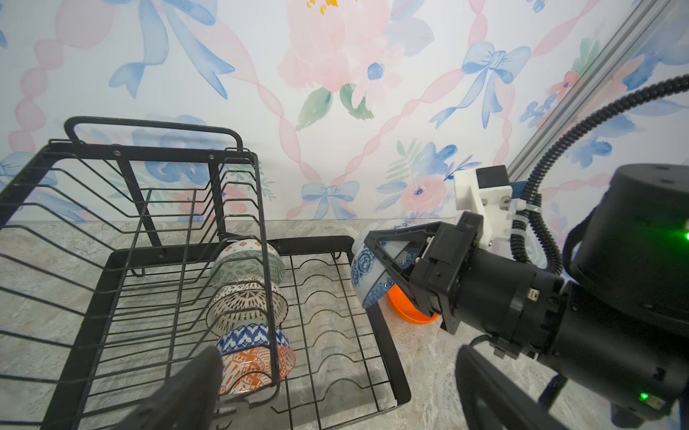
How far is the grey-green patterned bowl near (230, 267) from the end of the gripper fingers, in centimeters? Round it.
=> 32
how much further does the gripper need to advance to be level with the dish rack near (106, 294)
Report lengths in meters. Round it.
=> 0.21
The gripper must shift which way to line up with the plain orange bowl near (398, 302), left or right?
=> right
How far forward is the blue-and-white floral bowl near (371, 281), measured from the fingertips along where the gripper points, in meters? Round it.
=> 0.14
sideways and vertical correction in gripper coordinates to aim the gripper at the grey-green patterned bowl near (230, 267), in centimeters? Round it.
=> 16 left and 13 down
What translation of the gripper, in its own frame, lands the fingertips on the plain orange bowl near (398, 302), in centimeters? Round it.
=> 12 right, 26 down and 30 forward
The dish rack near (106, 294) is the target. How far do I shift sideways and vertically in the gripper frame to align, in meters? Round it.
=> 0.33 left and 0.15 down
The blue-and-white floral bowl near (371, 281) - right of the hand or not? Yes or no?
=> Yes
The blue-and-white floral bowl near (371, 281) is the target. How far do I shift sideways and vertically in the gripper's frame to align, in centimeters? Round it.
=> 4 right and 8 down
